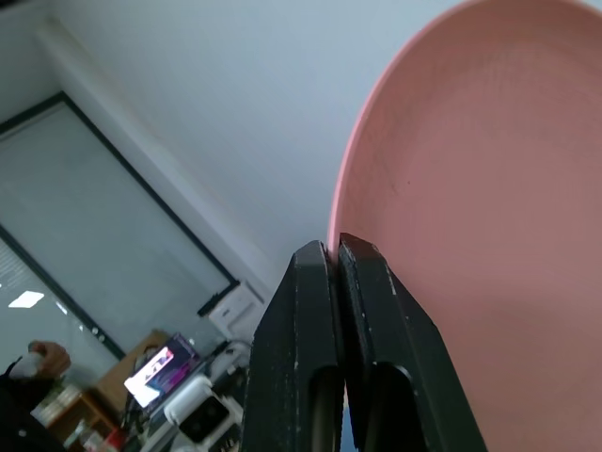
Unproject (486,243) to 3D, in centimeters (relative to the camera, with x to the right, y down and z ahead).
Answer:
(6.7, 0.6, 12.9)

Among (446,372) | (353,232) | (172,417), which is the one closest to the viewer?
(446,372)

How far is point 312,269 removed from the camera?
75mm

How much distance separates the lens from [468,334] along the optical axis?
12.2cm

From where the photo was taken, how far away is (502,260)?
0.130 meters

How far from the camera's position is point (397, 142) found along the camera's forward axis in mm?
116

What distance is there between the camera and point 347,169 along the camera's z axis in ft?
0.307

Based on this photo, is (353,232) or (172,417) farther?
(172,417)

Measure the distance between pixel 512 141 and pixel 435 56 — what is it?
4.9cm

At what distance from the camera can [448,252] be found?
0.125 meters

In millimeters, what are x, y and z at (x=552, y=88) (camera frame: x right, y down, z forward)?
(99, -54, 142)

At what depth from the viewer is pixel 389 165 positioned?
0.116 metres

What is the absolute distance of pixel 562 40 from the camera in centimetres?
13.7

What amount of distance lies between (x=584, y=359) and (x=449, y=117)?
0.098 meters

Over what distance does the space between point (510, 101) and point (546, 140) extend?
0.075ft

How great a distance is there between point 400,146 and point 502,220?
0.162 ft

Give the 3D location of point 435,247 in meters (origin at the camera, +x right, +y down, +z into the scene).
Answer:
(0.046, 0.007, 0.124)

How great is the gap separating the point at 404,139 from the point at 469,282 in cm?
5.3

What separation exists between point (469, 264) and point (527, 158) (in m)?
0.050

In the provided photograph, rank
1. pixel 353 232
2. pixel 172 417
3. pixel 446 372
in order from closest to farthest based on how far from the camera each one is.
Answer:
pixel 446 372 < pixel 353 232 < pixel 172 417

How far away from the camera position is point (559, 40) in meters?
0.137

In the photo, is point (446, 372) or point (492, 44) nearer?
point (446, 372)
